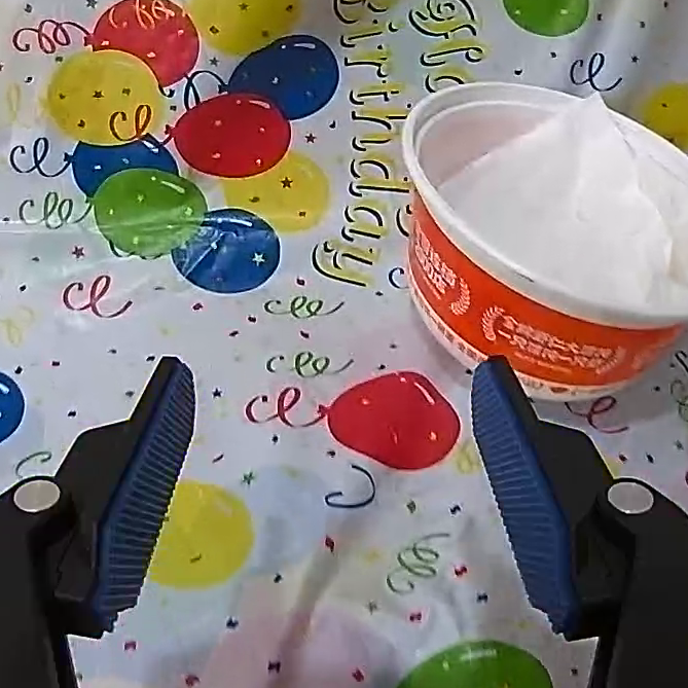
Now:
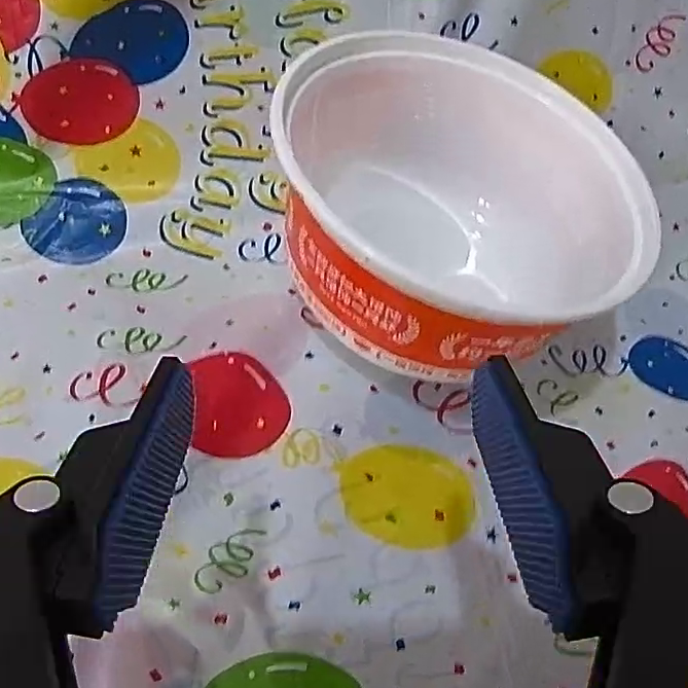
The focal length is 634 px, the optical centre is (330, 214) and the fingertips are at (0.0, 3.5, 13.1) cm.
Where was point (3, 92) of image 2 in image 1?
[156, 124]
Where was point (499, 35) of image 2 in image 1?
[621, 72]
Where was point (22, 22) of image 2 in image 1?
[178, 56]
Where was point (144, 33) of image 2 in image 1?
[297, 69]
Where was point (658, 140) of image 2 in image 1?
out of view
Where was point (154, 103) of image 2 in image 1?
[305, 136]
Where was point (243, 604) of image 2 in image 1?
[435, 601]
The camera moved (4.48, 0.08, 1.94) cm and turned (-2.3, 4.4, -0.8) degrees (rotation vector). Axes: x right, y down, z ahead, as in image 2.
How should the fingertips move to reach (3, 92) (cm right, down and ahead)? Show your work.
Same point in image 1: (156, 124)
Lens distortion: too large to triangulate
Depth ≈ 25.1 cm
Right of the camera ≈ -14.5 cm
Down from the camera ≈ -5.4 cm
From the fingertips = (right, down, depth) − fingertips = (-14.5, -5.4, 25.1) − (0.0, 3.5, 13.1) = (-14.5, -8.9, 12.0) cm
Would closing now pinch that exact spot? no
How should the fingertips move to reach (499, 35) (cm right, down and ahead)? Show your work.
Same point in image 1: (621, 72)
Lens distortion: too large to triangulate
Depth ≈ 27.3 cm
Right of the camera ≈ 7.7 cm
Down from the camera ≈ -8.1 cm
From the fingertips = (right, down, depth) − fingertips = (7.7, -8.1, 27.3) − (0.0, 3.5, 13.1) = (7.7, -11.6, 14.2) cm
Would closing now pinch that exact spot? no
